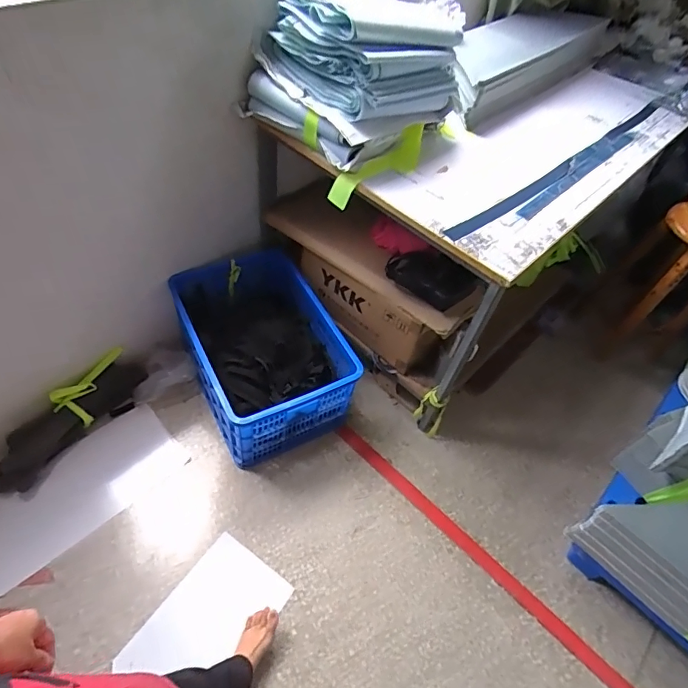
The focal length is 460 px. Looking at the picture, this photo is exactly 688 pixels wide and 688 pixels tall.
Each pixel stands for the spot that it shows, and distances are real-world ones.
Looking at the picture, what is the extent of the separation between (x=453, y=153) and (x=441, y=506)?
1051 mm

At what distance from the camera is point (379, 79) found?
1.070 metres

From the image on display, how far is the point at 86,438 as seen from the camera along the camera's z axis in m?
1.363

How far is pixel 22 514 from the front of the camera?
1212 millimetres

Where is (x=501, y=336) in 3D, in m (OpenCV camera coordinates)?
(0.552, -0.028, 1.620)

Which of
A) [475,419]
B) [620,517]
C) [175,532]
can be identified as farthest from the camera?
[475,419]

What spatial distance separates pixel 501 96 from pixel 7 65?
126.1 cm

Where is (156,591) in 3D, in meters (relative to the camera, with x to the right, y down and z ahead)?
(-0.475, 0.627, 1.168)

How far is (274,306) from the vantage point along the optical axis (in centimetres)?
159.8

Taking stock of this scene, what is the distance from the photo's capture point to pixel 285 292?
1581mm

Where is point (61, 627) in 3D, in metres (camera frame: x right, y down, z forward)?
(-0.662, 0.663, 1.074)

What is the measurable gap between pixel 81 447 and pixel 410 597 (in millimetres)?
1023

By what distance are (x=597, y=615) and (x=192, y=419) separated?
1.285 metres

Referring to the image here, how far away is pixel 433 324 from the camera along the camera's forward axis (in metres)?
1.311

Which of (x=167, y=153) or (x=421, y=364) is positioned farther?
(x=421, y=364)

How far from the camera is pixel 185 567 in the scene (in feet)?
3.981

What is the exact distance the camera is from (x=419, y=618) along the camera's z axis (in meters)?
1.208

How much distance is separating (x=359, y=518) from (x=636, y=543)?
69.5 centimetres

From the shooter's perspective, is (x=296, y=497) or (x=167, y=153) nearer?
(x=167, y=153)

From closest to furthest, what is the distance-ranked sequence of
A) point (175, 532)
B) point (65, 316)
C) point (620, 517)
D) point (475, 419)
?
1. point (620, 517)
2. point (175, 532)
3. point (65, 316)
4. point (475, 419)

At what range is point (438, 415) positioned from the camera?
1.524 m

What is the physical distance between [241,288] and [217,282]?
11.5 centimetres

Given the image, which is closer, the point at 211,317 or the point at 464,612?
the point at 464,612
